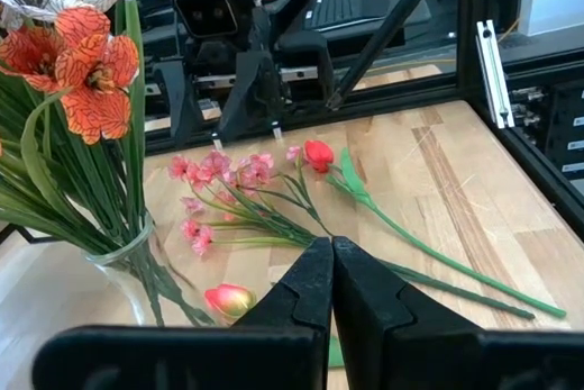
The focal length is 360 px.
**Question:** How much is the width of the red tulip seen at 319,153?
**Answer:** Approximately 37 millimeters.

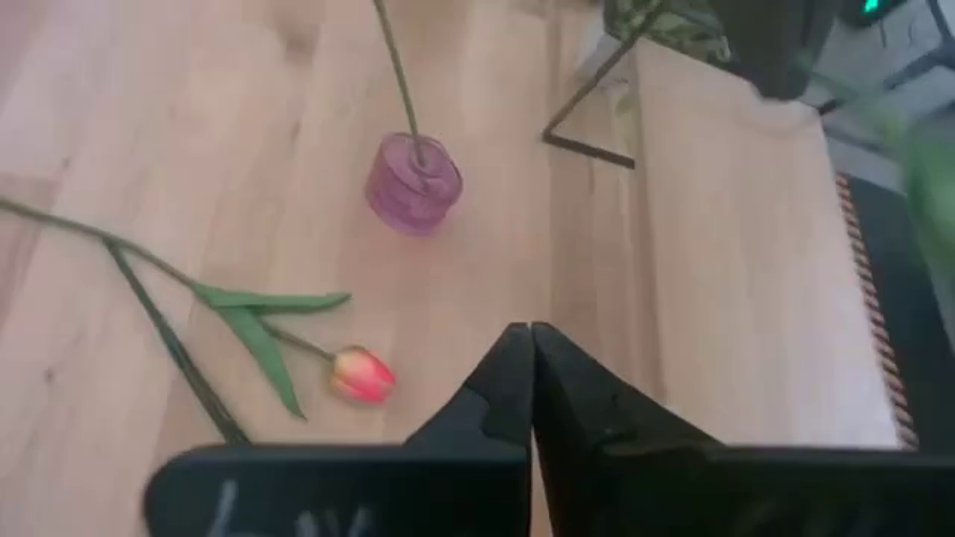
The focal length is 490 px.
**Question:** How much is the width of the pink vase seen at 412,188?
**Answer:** Approximately 68 millimeters.

